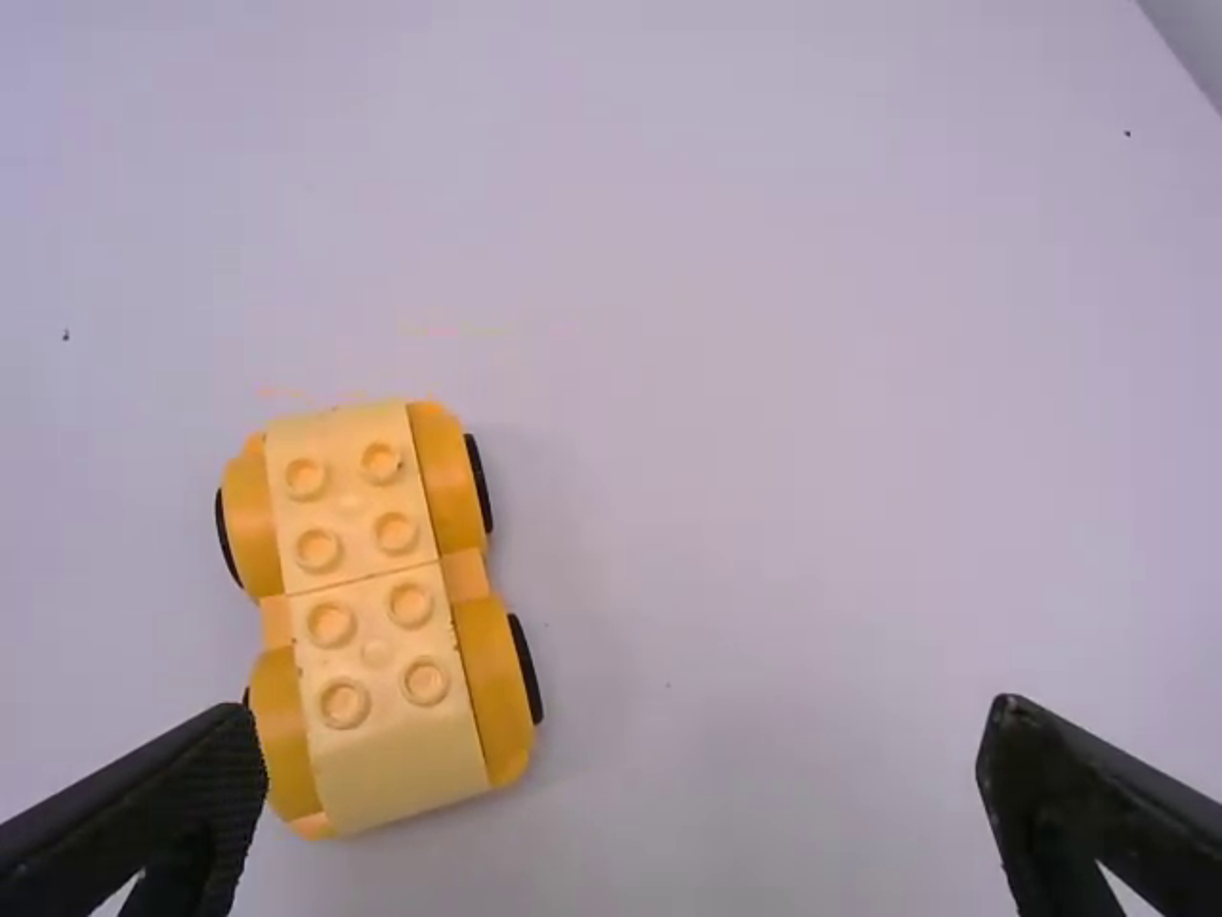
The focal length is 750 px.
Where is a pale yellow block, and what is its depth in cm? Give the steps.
Position in the image: (392, 736)
Opposite edges: (357, 582), (410, 815)
Apparent size = √((410 − 357)² + (815 − 582)²) = 239 px
Physical size ≈ 4.9 cm
Distance = focal length × physical size / apparent size = 750 × 4.9 / 239 = 15.4 cm
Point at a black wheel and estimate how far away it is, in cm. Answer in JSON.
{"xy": [516, 625], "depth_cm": 17.2}
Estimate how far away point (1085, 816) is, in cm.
7.4
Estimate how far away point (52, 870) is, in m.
0.062
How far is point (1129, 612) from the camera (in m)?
0.222
